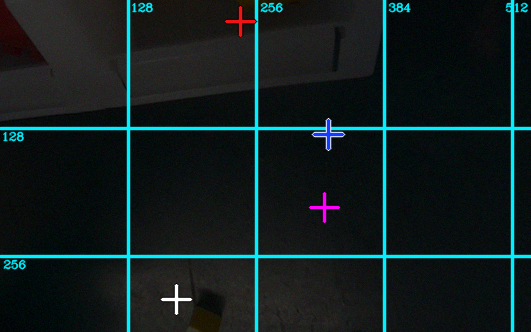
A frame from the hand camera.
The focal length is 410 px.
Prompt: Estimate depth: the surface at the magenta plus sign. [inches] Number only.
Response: 8.6

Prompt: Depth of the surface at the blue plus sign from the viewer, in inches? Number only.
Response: 8.4

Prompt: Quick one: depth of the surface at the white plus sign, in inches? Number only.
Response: 9.0

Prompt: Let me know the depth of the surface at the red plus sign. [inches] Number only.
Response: 7.9

